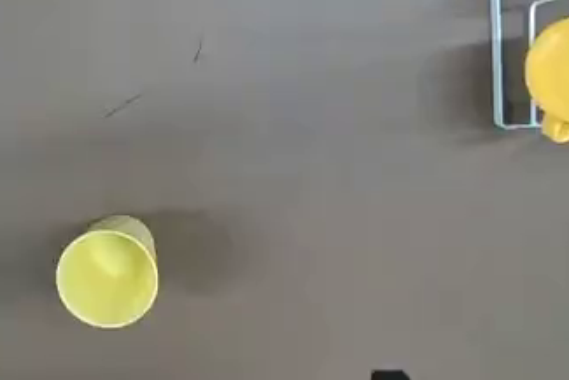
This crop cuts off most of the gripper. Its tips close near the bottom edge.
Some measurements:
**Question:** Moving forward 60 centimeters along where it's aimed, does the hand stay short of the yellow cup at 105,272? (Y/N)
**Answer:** N

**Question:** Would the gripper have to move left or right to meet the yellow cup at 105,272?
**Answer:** left

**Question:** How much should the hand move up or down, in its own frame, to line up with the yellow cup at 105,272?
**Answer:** down: 10.5 centimeters

